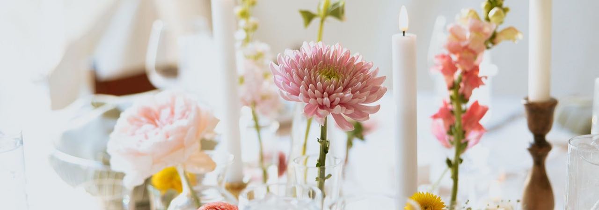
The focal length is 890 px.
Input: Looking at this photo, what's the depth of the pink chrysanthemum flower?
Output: 75.8cm
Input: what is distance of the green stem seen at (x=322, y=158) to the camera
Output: 82.9cm
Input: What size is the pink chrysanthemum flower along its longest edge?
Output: 9.6cm
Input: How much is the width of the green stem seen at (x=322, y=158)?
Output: 0.7cm
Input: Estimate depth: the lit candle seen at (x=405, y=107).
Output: 82.6cm
